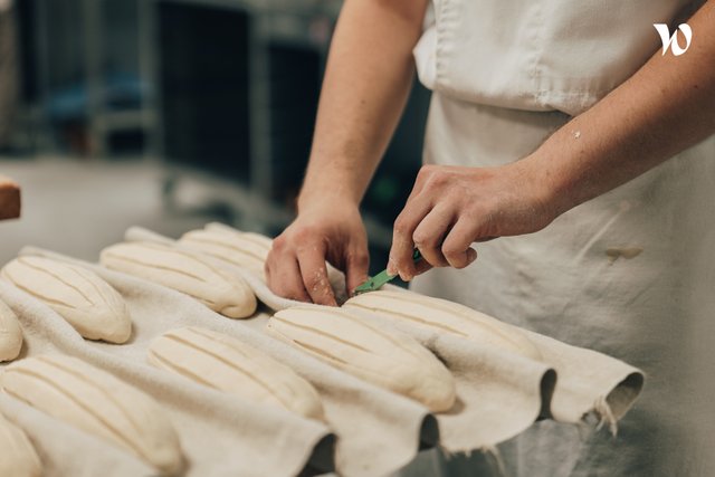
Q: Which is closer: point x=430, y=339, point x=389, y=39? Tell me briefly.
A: Point x=430, y=339.
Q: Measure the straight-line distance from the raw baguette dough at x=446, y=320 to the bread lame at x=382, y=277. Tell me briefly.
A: I'd say 0.14 metres.
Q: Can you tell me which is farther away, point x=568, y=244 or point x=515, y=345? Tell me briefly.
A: Point x=568, y=244 is the farther one.
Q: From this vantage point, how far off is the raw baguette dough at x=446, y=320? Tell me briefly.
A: 1.37 metres from the camera.
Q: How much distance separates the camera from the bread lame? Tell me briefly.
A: 1.49 metres or so.
